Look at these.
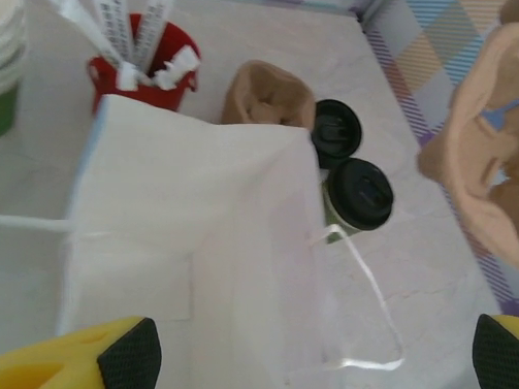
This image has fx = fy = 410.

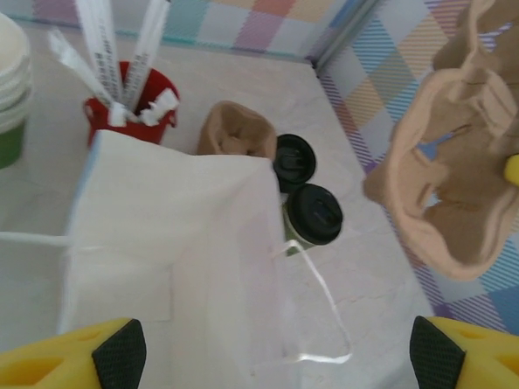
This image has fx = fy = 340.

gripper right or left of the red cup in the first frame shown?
right
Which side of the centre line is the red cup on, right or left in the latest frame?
left
